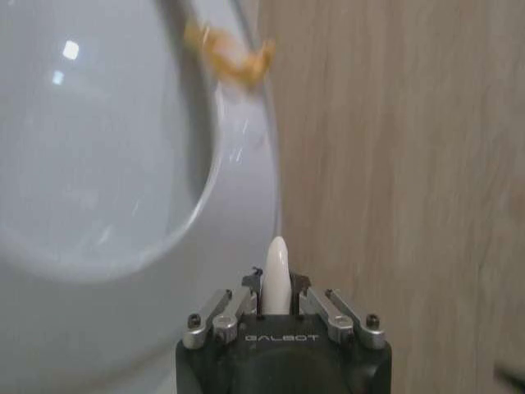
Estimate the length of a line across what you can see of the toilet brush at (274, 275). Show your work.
Real span ≈ 1.9 cm
Endpoints: (262, 275), (289, 275)
Apparent span = 289 − 262 = 27 px
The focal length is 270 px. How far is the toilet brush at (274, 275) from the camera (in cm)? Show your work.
Distance = focal length × real span ÷ apparent span = 270 × 1.9 ÷ 27 = 19.0 cm
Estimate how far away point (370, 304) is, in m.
0.506
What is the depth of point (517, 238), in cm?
38.1
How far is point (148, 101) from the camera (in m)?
0.284
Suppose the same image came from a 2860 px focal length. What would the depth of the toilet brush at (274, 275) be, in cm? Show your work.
Distance = focal length × real span ÷ apparent span = 2860 × 1.9 ÷ 27 = 201.3 cm
